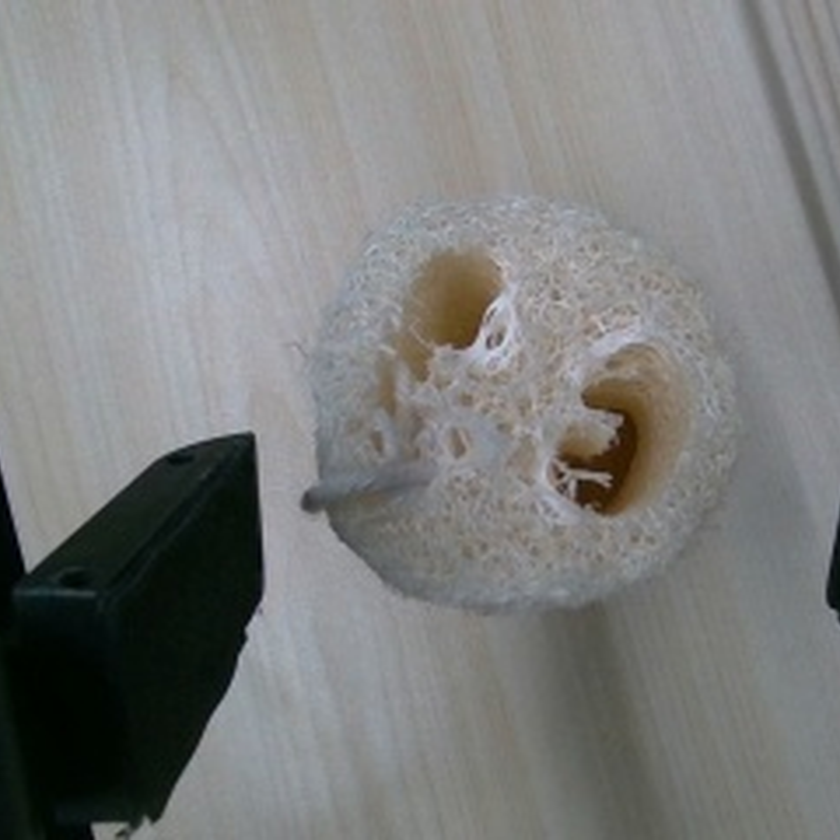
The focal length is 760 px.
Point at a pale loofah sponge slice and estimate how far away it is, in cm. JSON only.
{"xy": [519, 376], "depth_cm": 10.4}
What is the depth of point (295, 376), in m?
0.186
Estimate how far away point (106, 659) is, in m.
0.064
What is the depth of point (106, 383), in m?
0.189
